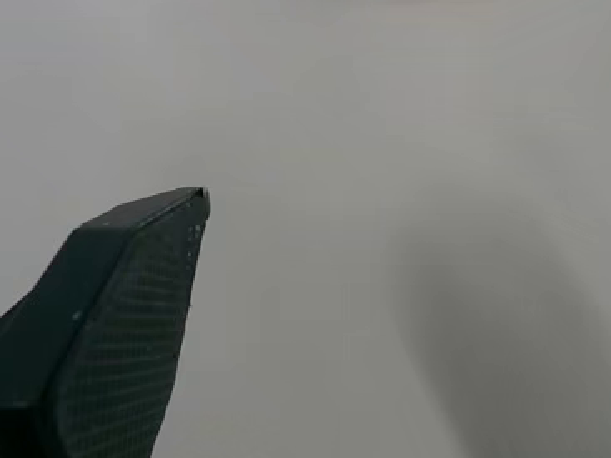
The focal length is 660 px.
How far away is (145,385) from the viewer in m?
0.08

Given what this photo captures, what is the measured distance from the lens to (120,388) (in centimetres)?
7.4

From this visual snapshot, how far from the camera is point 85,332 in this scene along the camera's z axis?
0.07 m

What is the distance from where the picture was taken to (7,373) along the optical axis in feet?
0.21

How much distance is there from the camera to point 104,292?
2.73 inches

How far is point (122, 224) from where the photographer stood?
0.262 feet

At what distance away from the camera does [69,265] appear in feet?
0.24

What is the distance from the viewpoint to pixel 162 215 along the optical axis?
3.41 inches

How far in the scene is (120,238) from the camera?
0.08 meters
